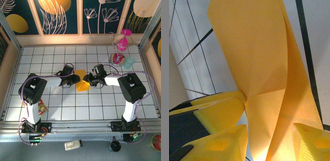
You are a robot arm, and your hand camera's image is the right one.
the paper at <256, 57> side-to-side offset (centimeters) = left: 1.0
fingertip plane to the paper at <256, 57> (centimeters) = 4.4
